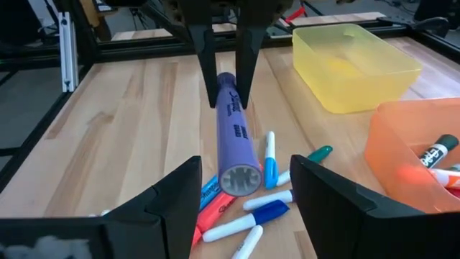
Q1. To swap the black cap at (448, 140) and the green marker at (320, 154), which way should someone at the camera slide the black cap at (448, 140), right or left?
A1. Left

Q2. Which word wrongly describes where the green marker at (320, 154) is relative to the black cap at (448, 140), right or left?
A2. Right

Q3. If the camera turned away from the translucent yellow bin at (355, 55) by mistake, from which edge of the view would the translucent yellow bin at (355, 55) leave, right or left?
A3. Right

